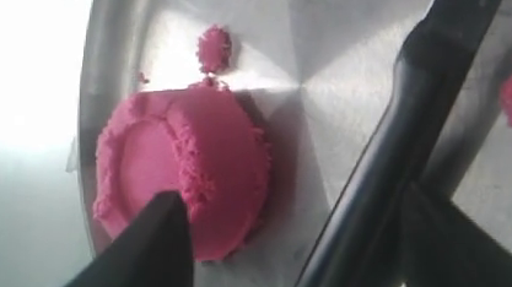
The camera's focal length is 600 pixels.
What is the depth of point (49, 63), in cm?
37.2
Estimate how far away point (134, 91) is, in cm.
28.9
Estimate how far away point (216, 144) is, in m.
0.218
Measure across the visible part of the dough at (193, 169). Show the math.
Actual size ≈ 6.9 cm
Opposite edges: (97, 164), (267, 174)
Size in the image = √((267 - 97)² + (174 - 164)²) = 170 px
